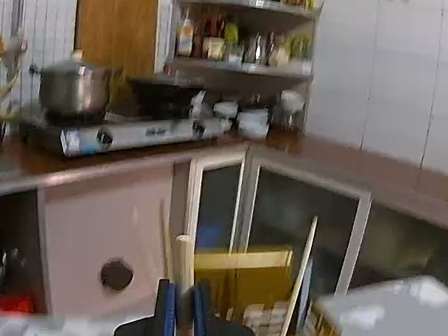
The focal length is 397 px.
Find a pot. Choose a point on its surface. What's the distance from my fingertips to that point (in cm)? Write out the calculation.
Where the fingertips would meet: at (182, 298), depth: about 13.1 cm
Pot: at (74, 87), depth: about 120.2 cm
Ahead = object depth - fingertip depth = 120.2 - 13.1 = 107.1 cm
Right of the fingertips: about -34.4 cm
Down from the fingertips: about -37.5 cm
Straight-line distance = sqrt(ahead^2 + right^2 + down^2) = sqrt(107.1^2 + (-34.4)^2 + (-37.5)^2) = 118.6 cm
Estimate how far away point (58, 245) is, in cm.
114.0
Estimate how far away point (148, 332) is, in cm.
9.3
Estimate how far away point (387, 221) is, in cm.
126.9
